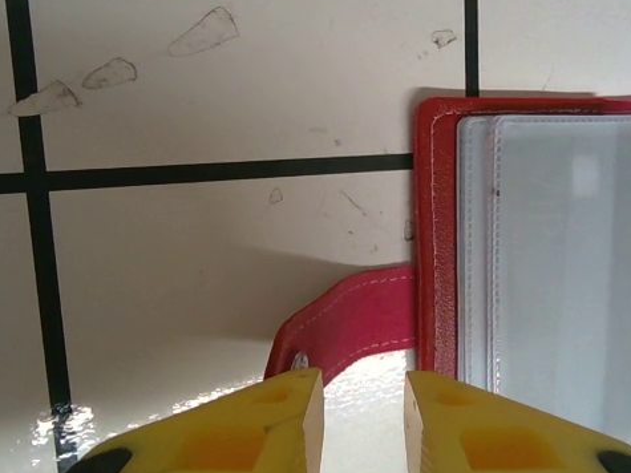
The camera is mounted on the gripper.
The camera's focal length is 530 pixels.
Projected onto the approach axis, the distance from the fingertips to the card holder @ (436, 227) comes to 4.5 centimetres.
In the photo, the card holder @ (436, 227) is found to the right of the gripper.
